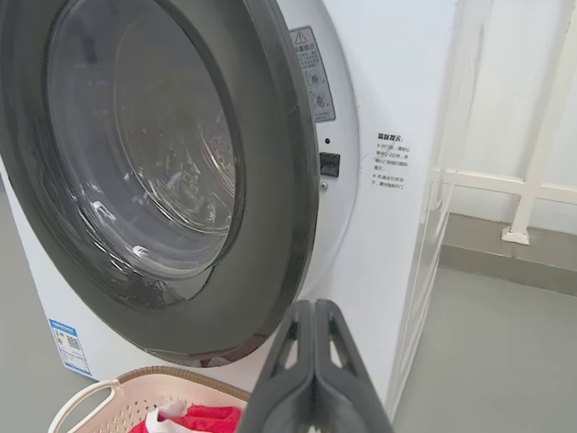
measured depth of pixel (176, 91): 50 cm
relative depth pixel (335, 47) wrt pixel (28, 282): -74 cm
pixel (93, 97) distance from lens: 56 cm
